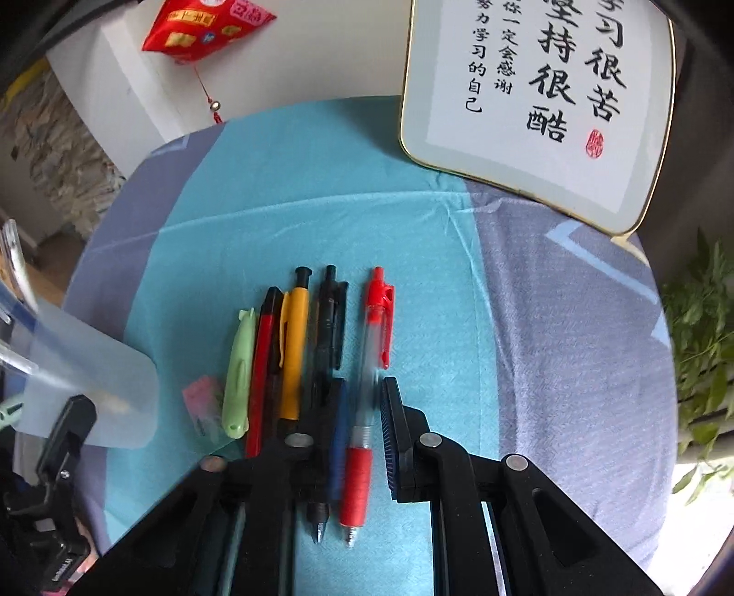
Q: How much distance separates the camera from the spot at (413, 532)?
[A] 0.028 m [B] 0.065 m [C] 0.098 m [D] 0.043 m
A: C
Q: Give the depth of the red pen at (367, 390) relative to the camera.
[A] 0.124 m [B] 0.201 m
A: A
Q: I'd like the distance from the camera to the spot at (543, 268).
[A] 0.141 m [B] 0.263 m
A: A
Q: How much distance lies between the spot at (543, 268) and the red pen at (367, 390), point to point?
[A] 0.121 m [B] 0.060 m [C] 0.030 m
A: A
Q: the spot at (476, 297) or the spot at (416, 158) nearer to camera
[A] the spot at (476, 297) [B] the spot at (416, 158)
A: A
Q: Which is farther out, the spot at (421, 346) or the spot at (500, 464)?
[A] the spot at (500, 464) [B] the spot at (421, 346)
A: B
